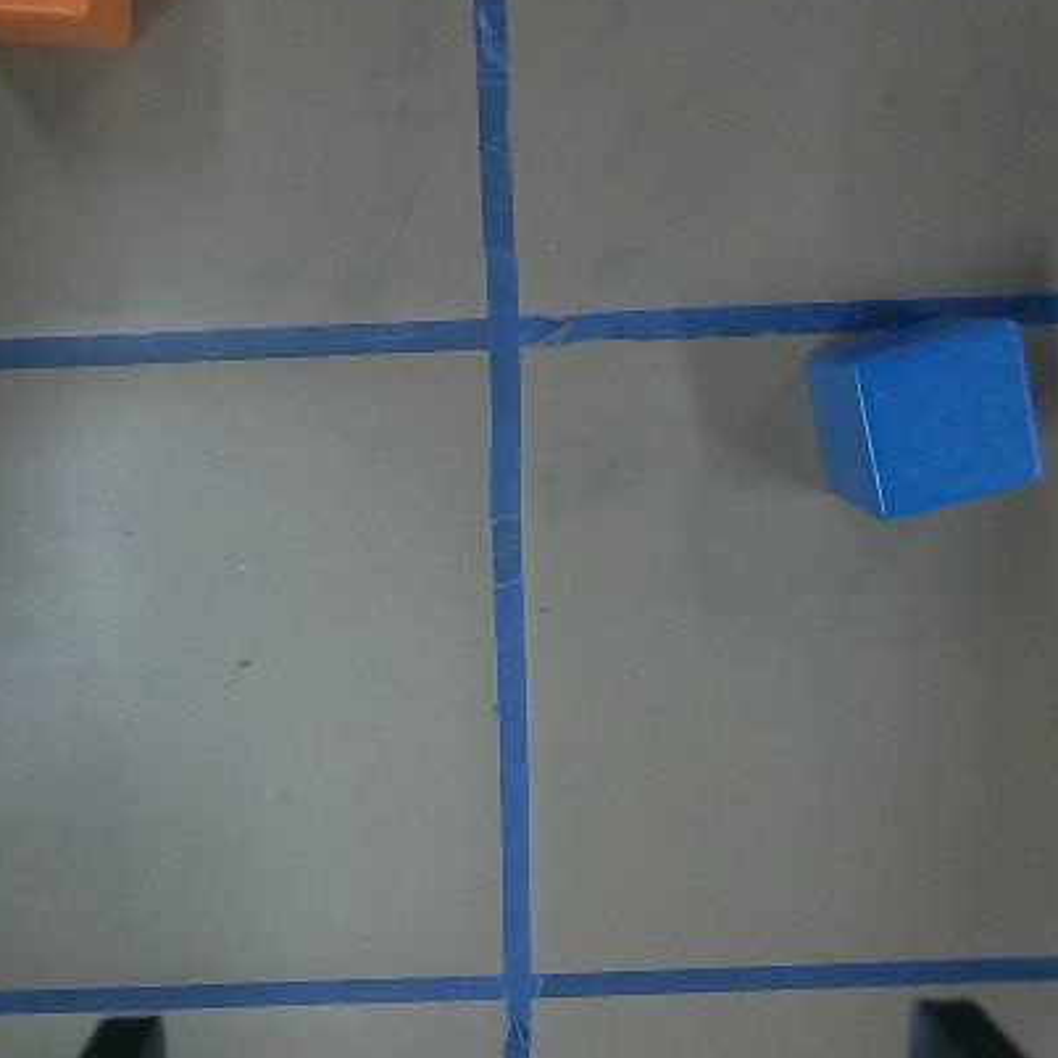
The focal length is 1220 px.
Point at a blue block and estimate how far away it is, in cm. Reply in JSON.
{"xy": [922, 409], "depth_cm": 35.3}
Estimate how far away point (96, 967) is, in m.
0.455
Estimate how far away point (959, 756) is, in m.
0.433
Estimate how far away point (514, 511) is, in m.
0.413
